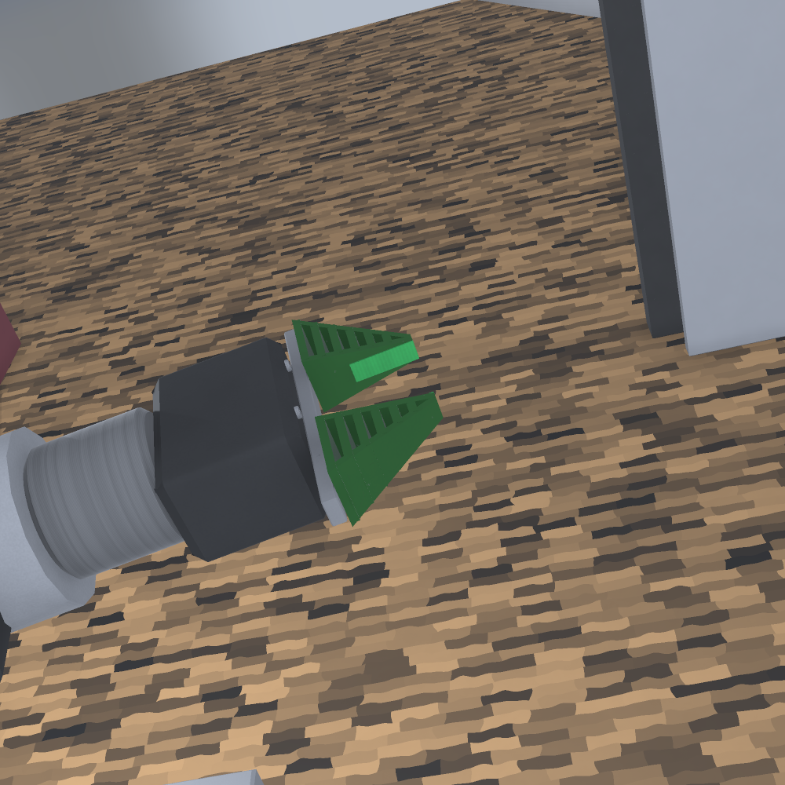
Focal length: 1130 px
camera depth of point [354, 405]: 8 ft
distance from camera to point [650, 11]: 6 ft
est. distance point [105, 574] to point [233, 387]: 6 ft
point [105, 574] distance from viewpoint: 7 ft
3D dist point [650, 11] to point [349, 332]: 5 ft
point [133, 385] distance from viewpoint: 9 ft
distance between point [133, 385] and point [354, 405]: 2 ft
